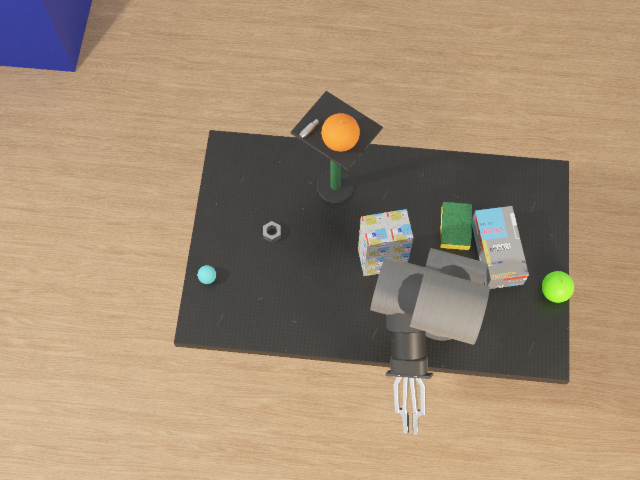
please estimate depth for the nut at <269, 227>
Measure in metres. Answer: 2.02 m
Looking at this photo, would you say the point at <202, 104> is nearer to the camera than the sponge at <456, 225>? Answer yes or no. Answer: no
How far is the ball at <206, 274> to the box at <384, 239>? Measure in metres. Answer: 0.40 m
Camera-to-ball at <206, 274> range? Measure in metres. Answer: 1.94 m
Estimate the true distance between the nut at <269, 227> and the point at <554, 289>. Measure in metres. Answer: 0.63 m
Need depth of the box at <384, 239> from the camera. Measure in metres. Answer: 1.82 m
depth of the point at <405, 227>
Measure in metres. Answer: 1.83 m
